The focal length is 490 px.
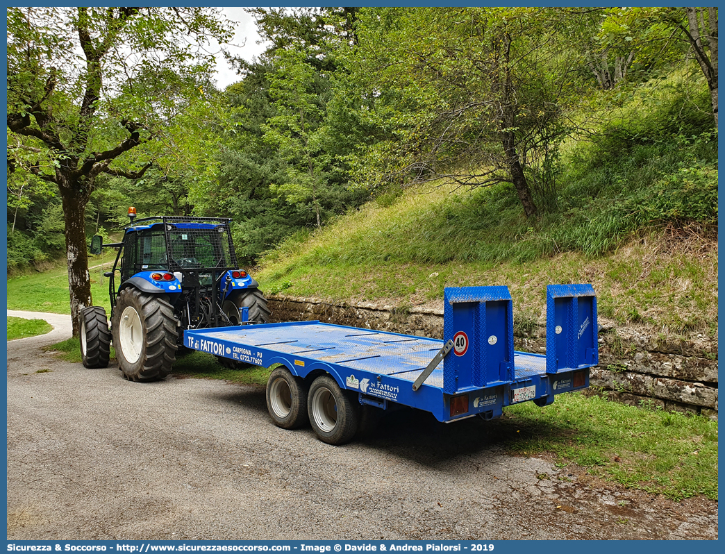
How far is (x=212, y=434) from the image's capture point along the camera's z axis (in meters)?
5.27

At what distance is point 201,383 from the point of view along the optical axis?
7.86m

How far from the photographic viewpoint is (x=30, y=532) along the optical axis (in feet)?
10.9

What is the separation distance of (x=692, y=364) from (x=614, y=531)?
3.22 m

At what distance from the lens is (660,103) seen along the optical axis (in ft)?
33.9

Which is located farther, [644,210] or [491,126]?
[491,126]

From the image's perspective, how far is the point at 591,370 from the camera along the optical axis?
257 inches

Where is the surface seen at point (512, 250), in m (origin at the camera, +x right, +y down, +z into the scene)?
(2.94, -0.53, 9.72)

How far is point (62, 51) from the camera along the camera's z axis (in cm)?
995

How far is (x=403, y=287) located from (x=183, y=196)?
22.3m

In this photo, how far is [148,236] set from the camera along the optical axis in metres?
8.79

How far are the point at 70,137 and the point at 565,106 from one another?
10553 millimetres

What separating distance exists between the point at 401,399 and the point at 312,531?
1313mm

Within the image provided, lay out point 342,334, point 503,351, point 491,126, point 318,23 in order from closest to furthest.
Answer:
point 503,351, point 342,334, point 491,126, point 318,23

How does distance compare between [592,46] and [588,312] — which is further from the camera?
[592,46]

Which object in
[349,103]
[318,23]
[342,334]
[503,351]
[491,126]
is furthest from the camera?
[318,23]

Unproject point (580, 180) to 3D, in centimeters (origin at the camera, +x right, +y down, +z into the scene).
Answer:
(466, -206, 1059)

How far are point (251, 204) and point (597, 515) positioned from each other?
1989 cm

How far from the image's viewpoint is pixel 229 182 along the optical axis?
883 inches

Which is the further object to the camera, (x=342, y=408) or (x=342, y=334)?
(x=342, y=334)

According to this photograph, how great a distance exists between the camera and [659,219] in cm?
784

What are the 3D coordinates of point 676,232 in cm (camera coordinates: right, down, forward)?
(476, -67, 751)

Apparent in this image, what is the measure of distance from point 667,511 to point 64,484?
4.70 m
